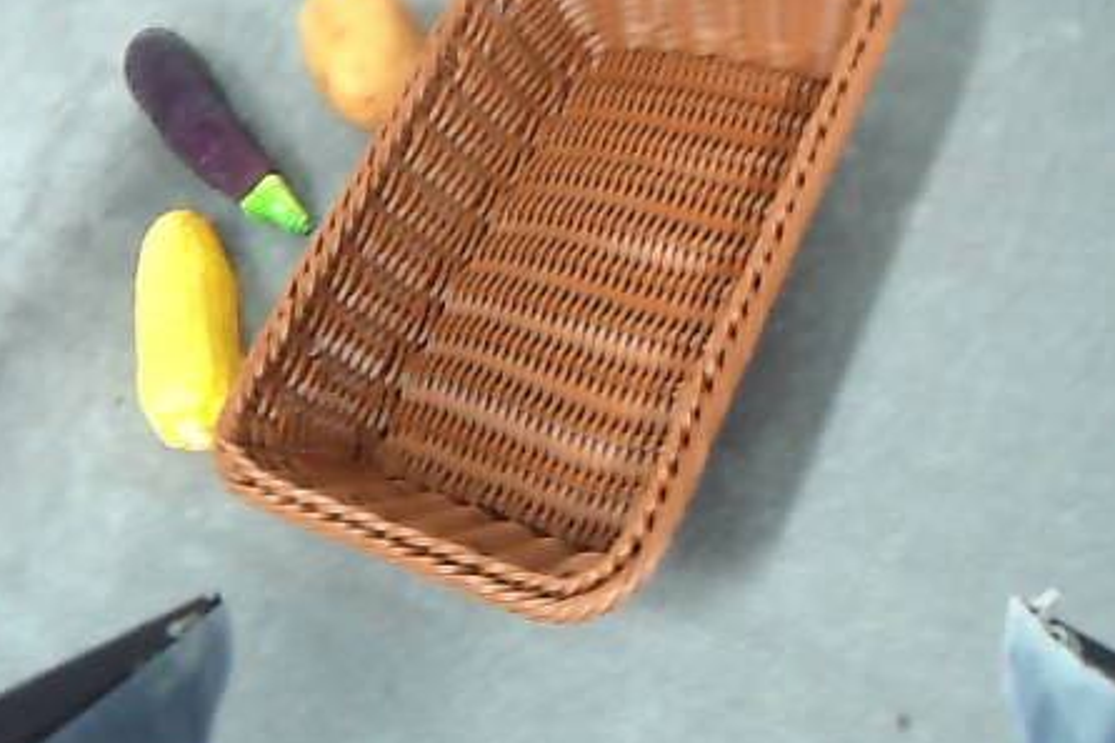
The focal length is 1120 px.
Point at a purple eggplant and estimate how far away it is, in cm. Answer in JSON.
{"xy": [178, 93], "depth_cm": 56.5}
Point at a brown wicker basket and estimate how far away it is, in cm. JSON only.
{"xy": [501, 356], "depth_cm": 46.9}
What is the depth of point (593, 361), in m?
0.453
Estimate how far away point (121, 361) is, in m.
0.554
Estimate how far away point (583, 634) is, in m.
0.418
